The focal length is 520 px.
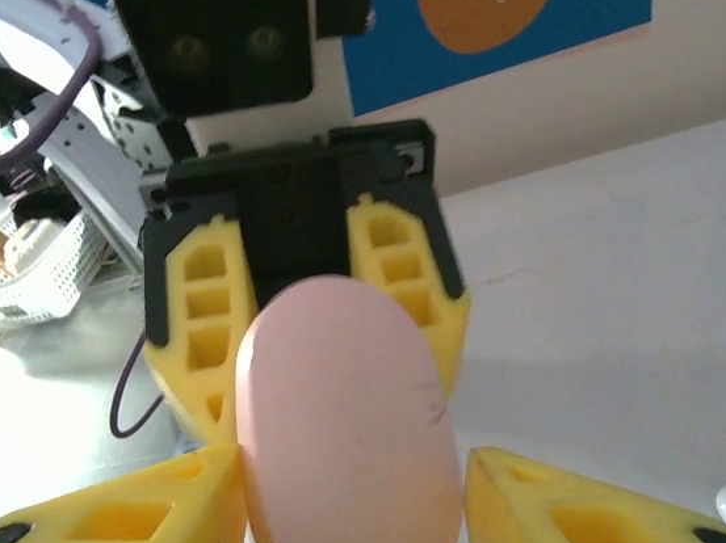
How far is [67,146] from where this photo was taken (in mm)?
417

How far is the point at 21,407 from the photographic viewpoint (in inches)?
25.53

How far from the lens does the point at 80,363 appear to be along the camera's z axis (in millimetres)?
683

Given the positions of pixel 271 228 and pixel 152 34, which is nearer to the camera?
pixel 152 34

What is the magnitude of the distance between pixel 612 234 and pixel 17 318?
2.738 feet

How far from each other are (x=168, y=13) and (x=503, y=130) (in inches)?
26.71

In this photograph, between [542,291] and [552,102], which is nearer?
[542,291]

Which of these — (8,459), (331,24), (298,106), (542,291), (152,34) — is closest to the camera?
(152,34)

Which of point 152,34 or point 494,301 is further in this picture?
point 494,301

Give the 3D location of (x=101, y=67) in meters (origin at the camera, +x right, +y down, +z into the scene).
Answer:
(-0.144, -0.113, 0.281)

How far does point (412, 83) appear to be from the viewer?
26.95 inches

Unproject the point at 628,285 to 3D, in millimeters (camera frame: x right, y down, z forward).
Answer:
(256, 13, 500)

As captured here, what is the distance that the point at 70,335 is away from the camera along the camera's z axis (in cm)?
75.0

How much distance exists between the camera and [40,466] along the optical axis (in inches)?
21.77

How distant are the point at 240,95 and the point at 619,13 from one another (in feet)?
2.208

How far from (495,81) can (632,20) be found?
0.174 meters

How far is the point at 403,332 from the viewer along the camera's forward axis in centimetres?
10.0

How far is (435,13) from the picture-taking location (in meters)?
0.635

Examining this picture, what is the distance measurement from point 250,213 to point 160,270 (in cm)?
3.9

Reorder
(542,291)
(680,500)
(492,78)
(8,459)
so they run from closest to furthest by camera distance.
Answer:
1. (680,500)
2. (542,291)
3. (8,459)
4. (492,78)

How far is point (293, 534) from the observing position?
0.081 meters

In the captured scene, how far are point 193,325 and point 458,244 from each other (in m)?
0.530

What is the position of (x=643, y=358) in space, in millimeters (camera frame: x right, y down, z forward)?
(235, 73, 431)
